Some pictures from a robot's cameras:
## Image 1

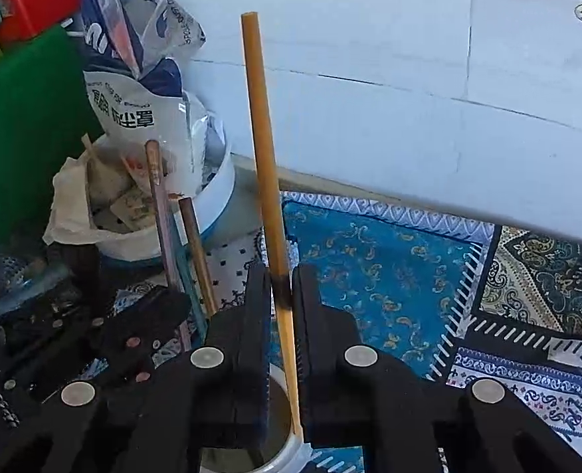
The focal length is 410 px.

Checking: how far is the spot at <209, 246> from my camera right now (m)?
0.441

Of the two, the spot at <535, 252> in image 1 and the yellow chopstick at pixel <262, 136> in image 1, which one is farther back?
spot at <535, 252> in image 1

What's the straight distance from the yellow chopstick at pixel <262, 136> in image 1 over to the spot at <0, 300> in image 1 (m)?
0.401

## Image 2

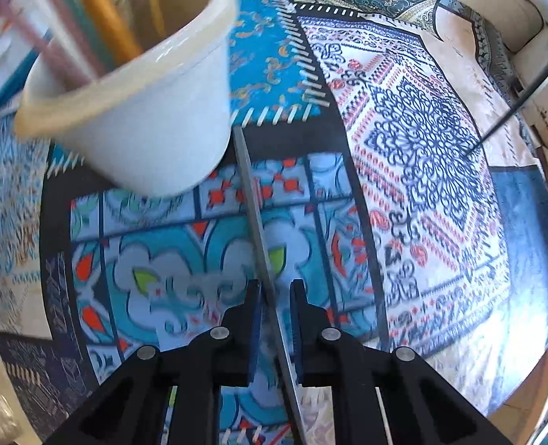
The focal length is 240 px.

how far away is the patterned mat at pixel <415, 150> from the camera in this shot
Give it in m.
0.157

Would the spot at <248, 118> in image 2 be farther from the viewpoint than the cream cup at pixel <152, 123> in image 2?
Yes

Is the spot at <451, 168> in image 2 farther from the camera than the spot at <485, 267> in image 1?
No

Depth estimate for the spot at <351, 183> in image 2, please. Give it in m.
0.146

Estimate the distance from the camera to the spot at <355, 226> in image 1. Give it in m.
0.430

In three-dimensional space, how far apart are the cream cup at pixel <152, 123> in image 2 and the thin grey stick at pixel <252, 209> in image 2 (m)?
0.078

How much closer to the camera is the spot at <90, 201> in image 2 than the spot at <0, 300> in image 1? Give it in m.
0.239

